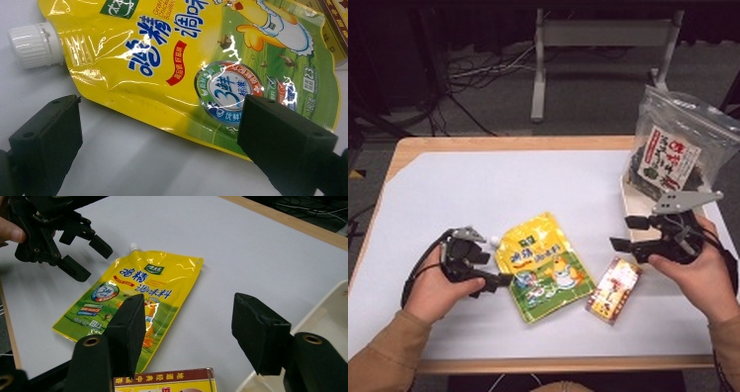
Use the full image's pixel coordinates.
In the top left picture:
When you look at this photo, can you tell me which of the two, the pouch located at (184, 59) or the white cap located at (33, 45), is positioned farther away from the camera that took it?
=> the pouch
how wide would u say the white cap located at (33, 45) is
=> approx. 0.8 inches
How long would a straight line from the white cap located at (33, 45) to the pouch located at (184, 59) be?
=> approx. 3.3 inches
